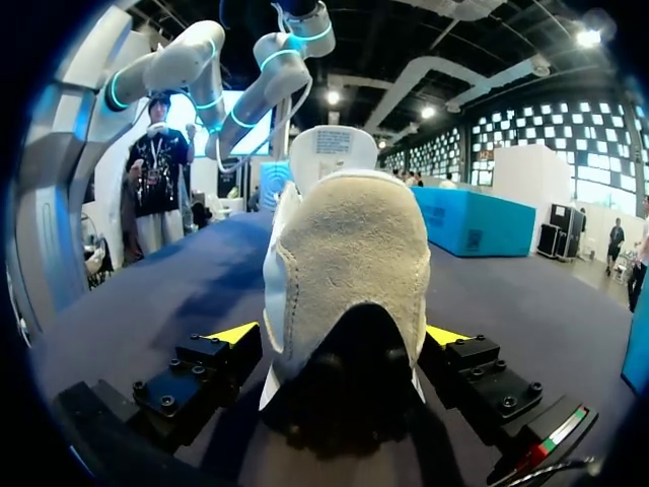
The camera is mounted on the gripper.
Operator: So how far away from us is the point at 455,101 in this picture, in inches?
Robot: Roughly 176.1 inches.
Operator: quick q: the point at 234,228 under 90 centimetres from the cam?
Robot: yes
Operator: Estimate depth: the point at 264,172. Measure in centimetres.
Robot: Somewhere near 304.5 centimetres.
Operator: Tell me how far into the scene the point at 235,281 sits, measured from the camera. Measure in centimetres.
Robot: 25.1 centimetres.
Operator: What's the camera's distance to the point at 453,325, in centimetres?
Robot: I'd estimate 18.1 centimetres.
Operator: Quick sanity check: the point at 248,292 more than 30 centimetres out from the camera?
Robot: no
